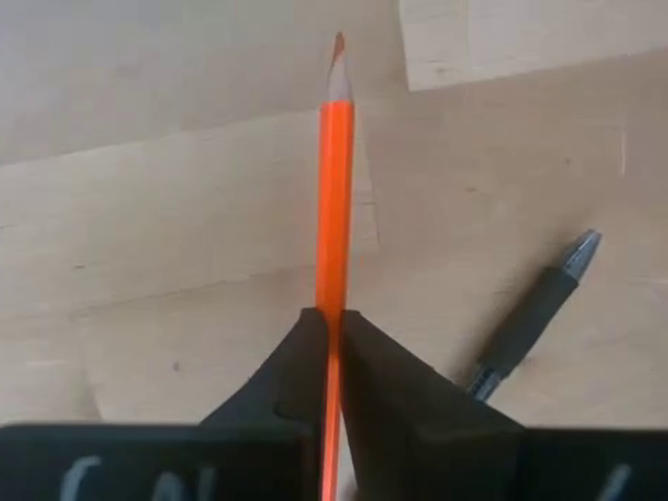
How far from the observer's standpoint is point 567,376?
0.173 m

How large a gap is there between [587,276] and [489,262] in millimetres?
37

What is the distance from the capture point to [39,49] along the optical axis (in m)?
0.119

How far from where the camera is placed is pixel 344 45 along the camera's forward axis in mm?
134

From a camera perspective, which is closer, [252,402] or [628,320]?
[252,402]

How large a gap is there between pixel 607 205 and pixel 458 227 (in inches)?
2.04

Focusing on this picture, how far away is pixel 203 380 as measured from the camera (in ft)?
0.490

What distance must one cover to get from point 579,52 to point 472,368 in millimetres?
108

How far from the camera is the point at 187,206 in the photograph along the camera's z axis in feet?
0.445

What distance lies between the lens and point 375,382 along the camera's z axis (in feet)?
0.223

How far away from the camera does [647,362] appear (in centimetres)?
17.8

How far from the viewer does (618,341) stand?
0.173 meters

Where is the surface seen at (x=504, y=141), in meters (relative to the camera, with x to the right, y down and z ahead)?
(0.054, -0.035, 0.148)

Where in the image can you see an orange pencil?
(331, 181)

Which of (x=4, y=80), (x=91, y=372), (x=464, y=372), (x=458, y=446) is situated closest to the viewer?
(x=458, y=446)

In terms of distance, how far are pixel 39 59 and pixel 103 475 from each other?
0.424 feet

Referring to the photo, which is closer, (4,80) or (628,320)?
(4,80)

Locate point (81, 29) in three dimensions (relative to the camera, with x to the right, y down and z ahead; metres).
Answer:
(-0.071, -0.062, 0.120)
